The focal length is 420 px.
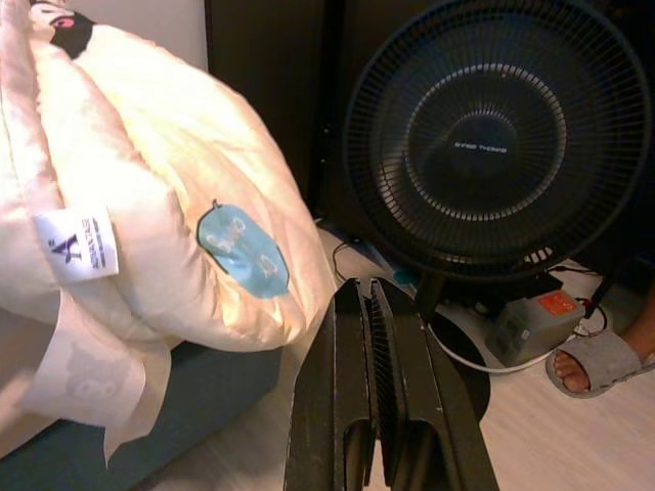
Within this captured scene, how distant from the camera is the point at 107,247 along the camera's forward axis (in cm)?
22.8

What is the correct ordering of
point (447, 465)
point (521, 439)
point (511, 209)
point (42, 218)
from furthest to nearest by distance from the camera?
1. point (521, 439)
2. point (511, 209)
3. point (42, 218)
4. point (447, 465)

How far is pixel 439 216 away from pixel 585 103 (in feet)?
0.688

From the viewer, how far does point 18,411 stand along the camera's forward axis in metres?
0.318

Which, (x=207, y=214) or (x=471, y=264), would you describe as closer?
(x=207, y=214)

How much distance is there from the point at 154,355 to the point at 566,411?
2.637ft

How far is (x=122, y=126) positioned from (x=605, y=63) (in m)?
0.493

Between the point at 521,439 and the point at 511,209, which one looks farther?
the point at 521,439

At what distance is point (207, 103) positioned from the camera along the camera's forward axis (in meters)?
0.408

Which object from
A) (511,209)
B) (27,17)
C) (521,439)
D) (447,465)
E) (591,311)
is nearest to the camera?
(447,465)

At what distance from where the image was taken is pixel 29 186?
217 millimetres

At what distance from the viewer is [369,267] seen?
1048 mm

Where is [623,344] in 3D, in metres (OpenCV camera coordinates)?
(0.598, 0.214, 0.840)

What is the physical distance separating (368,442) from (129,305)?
217 millimetres

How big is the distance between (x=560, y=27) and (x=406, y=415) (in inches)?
20.96

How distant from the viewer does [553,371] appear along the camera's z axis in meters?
0.843

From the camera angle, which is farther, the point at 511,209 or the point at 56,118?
the point at 511,209

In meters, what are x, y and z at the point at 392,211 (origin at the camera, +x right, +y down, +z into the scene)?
(0.086, -0.038, 0.566)

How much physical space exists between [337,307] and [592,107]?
1.698 ft

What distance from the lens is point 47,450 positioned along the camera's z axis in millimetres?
373

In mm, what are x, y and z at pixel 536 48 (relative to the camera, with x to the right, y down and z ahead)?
(239, -220, 476)

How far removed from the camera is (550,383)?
2.745 feet

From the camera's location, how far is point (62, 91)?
0.267 m
